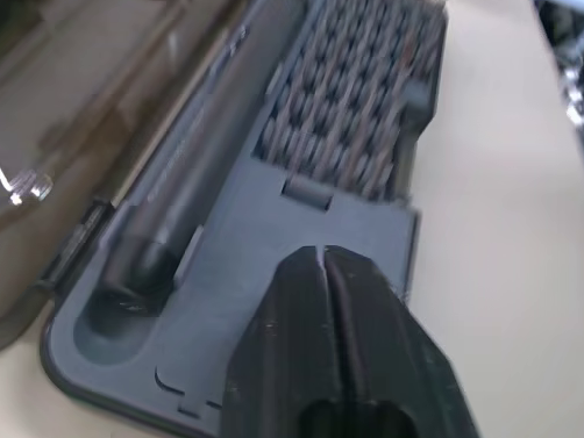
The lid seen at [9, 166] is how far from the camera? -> It's roughly 0.126 m from the lens.
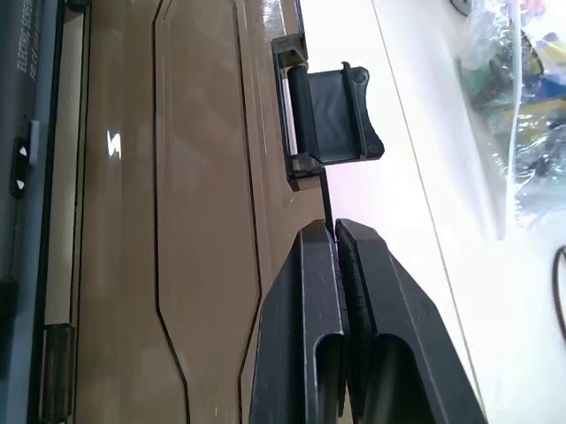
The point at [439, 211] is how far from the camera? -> It's roughly 0.303 m from the lens.
